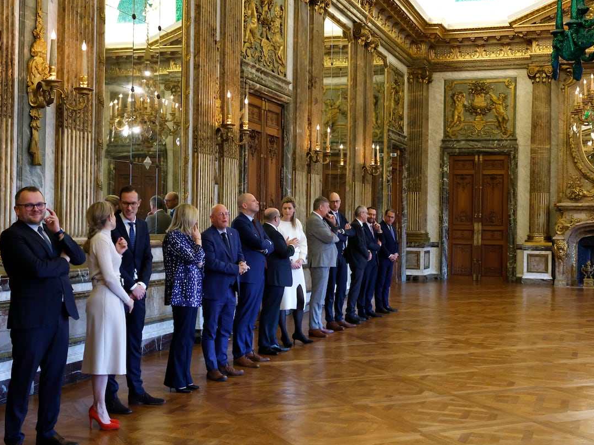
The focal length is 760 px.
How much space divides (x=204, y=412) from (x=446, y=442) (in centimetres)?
163

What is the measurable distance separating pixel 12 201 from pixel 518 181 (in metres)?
13.3

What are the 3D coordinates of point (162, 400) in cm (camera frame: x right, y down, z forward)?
(-94, 124, 537)

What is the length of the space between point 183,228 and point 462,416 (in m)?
2.37

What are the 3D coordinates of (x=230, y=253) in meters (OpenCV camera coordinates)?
(-0.54, 0.25, 6.18)

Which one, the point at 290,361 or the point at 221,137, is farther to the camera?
the point at 221,137

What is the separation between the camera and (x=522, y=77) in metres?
16.8

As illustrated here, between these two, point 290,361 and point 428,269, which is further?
point 428,269

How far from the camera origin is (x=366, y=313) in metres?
10.2

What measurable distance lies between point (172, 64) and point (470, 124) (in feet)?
35.1

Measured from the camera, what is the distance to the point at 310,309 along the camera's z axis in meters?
8.38

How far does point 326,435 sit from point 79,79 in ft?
11.2

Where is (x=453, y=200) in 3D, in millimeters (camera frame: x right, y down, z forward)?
(3621, -516, 17365)

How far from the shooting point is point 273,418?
16.3 feet

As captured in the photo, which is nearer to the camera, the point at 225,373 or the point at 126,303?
the point at 126,303

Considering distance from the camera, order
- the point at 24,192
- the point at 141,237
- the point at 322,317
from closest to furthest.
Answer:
1. the point at 24,192
2. the point at 141,237
3. the point at 322,317

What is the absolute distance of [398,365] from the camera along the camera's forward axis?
6.82 m

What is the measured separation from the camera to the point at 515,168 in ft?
55.1

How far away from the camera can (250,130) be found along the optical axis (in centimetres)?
927

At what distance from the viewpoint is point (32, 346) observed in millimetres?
4120

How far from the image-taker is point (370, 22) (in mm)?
13788

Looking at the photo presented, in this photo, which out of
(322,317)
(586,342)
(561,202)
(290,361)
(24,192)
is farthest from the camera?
(561,202)

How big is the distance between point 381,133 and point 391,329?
6.59 metres
